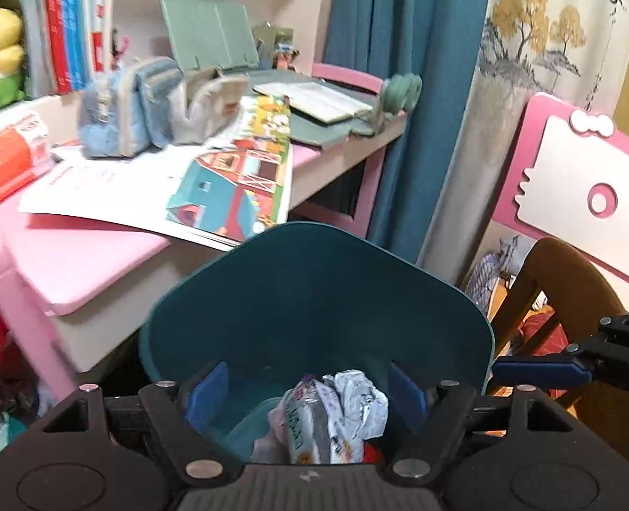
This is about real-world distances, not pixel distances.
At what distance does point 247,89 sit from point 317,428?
0.592 m

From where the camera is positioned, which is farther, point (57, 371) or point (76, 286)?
point (57, 371)

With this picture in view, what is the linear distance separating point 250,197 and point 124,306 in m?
0.157

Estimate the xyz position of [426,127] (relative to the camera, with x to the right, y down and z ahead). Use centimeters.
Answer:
(35.1, -40.8, 102.5)

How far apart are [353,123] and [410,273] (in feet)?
1.333

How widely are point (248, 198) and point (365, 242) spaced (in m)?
0.120

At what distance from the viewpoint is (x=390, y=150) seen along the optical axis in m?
1.122

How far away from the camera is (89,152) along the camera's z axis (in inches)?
12.91

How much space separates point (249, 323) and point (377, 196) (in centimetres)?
98.8

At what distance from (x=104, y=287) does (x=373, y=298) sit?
24.1 cm

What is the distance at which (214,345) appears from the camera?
284 millimetres

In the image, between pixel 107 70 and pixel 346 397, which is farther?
pixel 107 70

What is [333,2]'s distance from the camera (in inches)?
37.51

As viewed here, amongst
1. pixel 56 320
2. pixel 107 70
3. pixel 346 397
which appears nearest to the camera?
pixel 56 320

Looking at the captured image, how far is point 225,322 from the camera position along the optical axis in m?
0.289

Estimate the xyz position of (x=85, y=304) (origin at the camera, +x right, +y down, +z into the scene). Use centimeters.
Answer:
(-17.9, 3.5, 23.2)

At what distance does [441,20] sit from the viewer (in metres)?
0.827

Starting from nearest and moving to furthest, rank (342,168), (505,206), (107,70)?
(107,70) < (342,168) < (505,206)

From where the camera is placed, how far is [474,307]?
26.8cm

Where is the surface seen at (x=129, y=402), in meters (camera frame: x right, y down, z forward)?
(-0.052, 0.040, 0.082)

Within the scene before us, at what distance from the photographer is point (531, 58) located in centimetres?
74.3

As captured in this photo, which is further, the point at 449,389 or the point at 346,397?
the point at 346,397

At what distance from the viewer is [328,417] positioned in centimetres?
30.8
